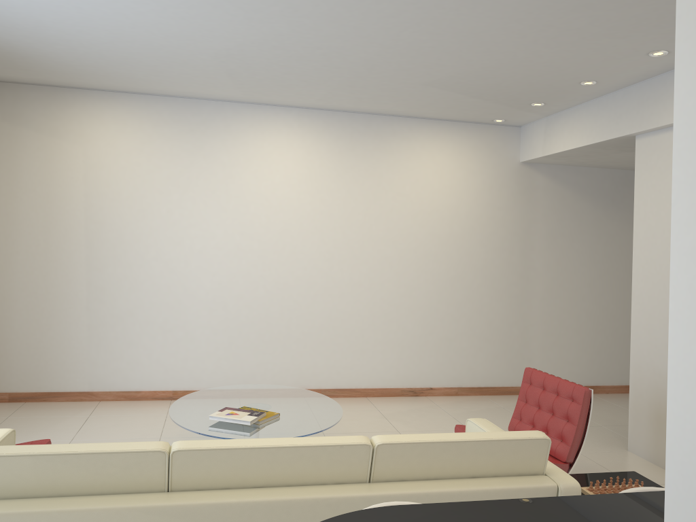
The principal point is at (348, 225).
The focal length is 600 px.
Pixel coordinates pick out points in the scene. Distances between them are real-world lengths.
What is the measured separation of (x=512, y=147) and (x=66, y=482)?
6112mm

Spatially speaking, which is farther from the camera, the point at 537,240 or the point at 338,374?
the point at 537,240

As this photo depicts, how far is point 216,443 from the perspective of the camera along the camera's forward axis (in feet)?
7.53

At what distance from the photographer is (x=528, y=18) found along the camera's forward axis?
385 centimetres

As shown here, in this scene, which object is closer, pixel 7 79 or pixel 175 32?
pixel 175 32

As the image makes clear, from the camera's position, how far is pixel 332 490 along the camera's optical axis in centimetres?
234

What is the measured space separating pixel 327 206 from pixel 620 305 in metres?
3.86

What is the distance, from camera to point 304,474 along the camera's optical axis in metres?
2.36

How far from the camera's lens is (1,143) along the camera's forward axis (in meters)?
6.00

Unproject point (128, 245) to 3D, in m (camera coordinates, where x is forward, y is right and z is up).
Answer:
(6.24, -2.27, -0.21)

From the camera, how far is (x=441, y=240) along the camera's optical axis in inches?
274

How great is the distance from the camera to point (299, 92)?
6020 millimetres

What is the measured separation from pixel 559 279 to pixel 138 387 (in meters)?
4.94

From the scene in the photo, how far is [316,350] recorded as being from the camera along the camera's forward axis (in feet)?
21.7

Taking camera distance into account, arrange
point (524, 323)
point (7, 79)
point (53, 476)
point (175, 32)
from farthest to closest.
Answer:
point (524, 323), point (7, 79), point (175, 32), point (53, 476)

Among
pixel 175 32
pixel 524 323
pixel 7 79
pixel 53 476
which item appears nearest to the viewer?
pixel 53 476

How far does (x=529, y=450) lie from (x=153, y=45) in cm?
394

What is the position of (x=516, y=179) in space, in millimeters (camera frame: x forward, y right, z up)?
(7182, 2008, 545)

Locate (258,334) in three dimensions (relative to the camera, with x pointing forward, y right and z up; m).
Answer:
(6.50, -0.97, -1.17)

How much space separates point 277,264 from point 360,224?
1026 millimetres

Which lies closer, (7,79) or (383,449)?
(383,449)

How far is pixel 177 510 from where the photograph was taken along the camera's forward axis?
2182 millimetres

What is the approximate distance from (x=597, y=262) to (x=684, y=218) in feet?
24.7
